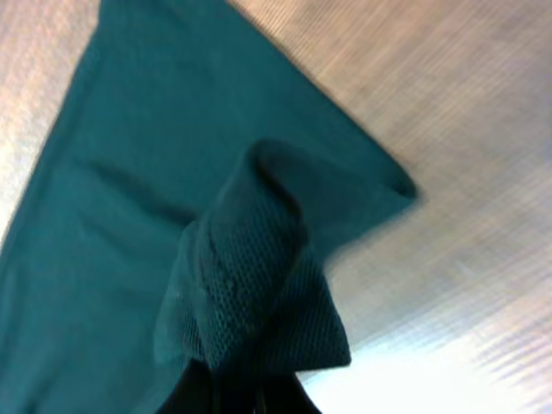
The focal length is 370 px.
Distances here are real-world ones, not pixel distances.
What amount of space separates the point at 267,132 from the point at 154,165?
0.085 meters

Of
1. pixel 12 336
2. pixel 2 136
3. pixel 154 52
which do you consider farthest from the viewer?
pixel 12 336

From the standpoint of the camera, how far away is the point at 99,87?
255 millimetres

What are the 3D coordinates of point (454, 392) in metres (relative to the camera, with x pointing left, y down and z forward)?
(-0.085, 0.089, 0.186)

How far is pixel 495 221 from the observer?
0.556 ft

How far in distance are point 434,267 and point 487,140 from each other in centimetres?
6.1

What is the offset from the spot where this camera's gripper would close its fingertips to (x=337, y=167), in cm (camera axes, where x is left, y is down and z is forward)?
(-3.9, -5.5, 9.7)

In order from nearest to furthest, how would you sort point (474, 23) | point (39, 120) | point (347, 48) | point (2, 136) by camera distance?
point (474, 23) → point (347, 48) → point (39, 120) → point (2, 136)

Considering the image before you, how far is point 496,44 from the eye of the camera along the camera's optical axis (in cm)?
16.1

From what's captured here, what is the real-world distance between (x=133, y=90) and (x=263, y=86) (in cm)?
9.7

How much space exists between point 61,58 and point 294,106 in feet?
0.637

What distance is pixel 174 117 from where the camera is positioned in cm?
23.2

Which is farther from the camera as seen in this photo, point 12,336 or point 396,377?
point 12,336

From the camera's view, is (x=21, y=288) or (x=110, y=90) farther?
(x=21, y=288)

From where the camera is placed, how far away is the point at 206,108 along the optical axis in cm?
22.1

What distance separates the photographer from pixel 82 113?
265 millimetres

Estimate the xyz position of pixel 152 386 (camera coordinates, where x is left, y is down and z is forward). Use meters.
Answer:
(0.092, 0.134, 0.270)

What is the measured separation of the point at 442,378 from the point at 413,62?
0.151 meters

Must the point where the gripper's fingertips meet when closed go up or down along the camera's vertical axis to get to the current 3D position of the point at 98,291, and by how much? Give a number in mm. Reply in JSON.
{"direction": "down", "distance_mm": 32}

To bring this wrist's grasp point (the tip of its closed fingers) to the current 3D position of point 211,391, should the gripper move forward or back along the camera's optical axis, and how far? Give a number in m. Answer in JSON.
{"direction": "back", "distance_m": 0.034}

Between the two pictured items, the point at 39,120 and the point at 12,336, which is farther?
the point at 12,336

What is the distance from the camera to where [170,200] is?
24.1 centimetres

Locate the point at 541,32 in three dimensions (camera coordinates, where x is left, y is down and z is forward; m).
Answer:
(-0.104, -0.069, 0.155)

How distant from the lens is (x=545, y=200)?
0.530 feet

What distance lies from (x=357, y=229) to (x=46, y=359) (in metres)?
0.310

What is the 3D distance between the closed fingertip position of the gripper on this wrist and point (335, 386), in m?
0.139

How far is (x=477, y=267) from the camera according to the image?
0.175m
